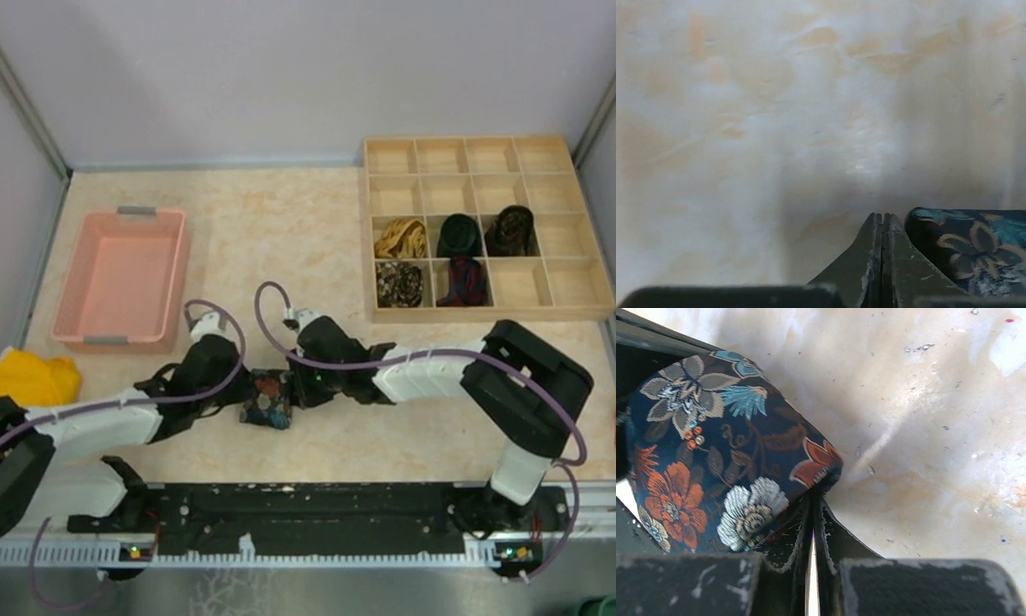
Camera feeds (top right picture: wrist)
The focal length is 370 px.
(1) Let me know the depth of the point at [1001, 28]. Use a full sentence.
Solution: The camera is separated from the point at [1001, 28] by 0.158 m.
(2) is the camera less than 0.05 m away from the point at [975, 262]
(yes/no)
Solution: No
(3) Please tell me the depth of the point at [700, 229] as seen from the camera. Use a full sentence.
Solution: Along the camera's viewing axis, the point at [700, 229] is 0.133 m out.
(4) Depth reading at the point at [953, 13]? Tell me briefly.
Solution: The depth of the point at [953, 13] is 0.151 m.
(5) Depth of the point at [705, 285] from the viewer? Use a full sentence.
Solution: The camera's distance to the point at [705, 285] comes out to 0.135 m.
(6) Give me the range from the camera to the point at [740, 117]. Tell me briefly.
Solution: The point at [740, 117] is at a depth of 0.133 m.
